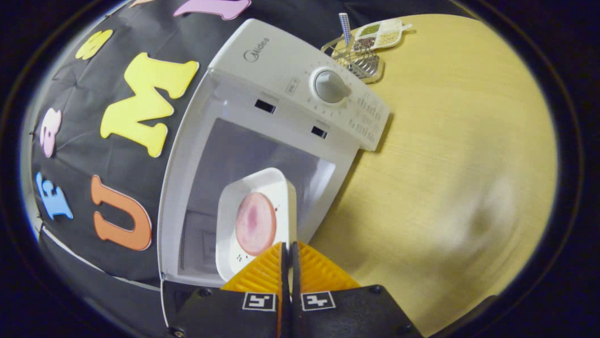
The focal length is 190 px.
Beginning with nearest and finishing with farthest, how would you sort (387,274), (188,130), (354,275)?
(188,130)
(387,274)
(354,275)

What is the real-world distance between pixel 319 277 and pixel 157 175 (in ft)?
1.856

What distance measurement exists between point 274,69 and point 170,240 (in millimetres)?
256

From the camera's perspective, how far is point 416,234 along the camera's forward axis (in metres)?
0.166

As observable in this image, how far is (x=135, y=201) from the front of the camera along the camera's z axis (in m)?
0.397

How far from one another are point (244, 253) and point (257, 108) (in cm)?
18.9

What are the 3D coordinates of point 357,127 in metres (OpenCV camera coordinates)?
(0.072, -0.059, 0.210)

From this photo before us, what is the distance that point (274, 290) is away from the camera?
0.074m

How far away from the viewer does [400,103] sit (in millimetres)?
238

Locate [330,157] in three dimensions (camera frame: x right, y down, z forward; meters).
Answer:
(0.043, -0.018, 0.247)

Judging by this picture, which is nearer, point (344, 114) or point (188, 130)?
point (188, 130)

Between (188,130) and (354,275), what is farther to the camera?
(354,275)

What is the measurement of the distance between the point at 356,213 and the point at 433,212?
0.381ft

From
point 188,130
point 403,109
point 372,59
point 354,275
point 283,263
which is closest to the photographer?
point 283,263

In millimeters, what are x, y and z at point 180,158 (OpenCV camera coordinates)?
(-119, -13, 152)

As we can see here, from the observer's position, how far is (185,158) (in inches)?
6.07

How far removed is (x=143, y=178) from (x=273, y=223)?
1.697 ft

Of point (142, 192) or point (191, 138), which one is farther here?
point (142, 192)

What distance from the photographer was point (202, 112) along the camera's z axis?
0.486ft

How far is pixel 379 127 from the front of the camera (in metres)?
0.230

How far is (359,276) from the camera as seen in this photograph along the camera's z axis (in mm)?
197

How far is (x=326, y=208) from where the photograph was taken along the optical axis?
0.907 feet

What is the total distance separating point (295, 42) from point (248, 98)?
0.084m
